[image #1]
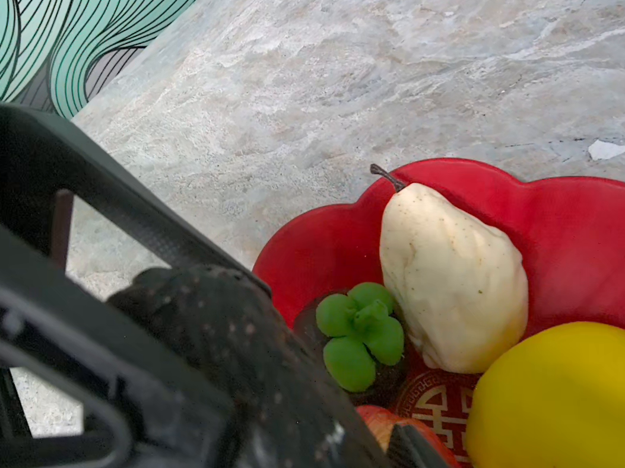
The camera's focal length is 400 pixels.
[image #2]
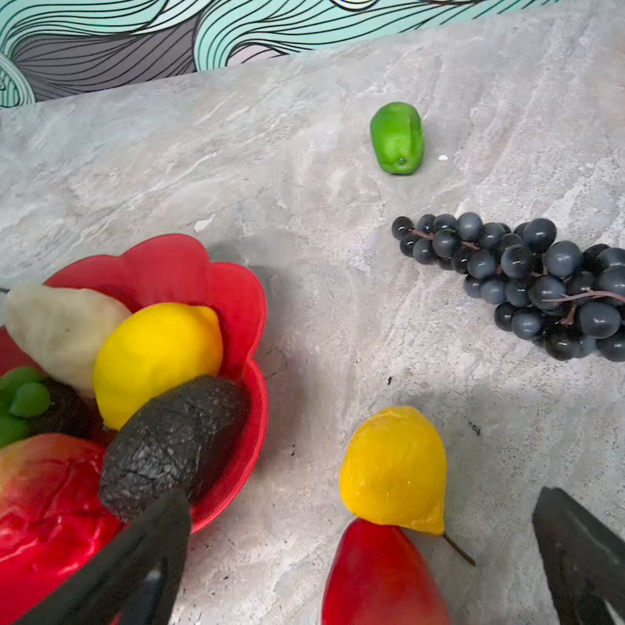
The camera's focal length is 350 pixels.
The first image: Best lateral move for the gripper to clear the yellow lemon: left.
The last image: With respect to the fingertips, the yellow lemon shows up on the left side of the frame.
